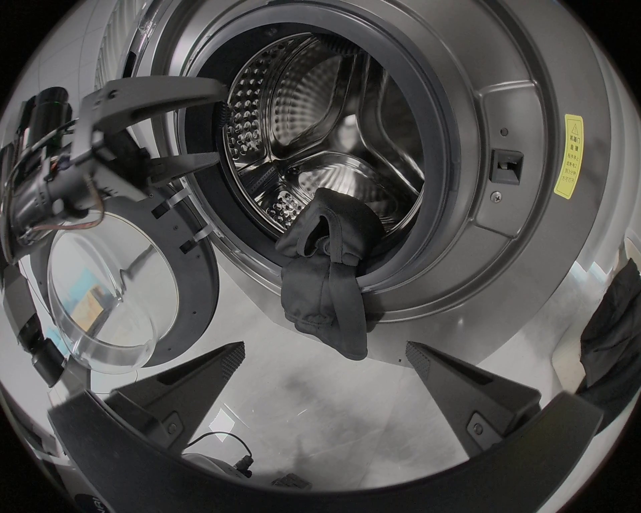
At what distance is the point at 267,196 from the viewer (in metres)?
0.46

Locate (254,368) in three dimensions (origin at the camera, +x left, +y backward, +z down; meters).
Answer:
(0.218, -0.490, 0.369)

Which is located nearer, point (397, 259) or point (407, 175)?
point (397, 259)

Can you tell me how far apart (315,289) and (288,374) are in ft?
1.25

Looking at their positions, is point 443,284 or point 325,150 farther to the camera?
point 325,150

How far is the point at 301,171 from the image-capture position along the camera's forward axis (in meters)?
0.47

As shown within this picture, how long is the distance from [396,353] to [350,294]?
0.22 metres

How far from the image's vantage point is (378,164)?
1.156 ft

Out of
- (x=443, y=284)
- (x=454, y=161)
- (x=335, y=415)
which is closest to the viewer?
(x=454, y=161)

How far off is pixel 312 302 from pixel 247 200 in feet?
0.72

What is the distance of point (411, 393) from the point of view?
31.9cm

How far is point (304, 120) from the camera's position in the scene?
35.7 cm

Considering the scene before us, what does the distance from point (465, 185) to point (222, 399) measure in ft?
2.45

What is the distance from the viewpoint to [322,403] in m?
0.37

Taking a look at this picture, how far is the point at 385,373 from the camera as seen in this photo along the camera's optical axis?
37.7 centimetres

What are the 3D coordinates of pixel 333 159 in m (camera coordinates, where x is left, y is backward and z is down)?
(-0.031, -0.399, -0.242)

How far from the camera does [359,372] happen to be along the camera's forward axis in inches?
15.75

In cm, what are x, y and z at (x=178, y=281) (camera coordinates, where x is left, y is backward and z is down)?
(26.4, -26.4, 4.6)

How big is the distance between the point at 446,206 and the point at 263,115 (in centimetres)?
49.6

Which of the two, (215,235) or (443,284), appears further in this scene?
(215,235)

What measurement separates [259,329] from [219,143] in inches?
23.34

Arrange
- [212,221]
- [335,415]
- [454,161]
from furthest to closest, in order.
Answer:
[335,415], [212,221], [454,161]

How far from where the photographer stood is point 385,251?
22.3cm
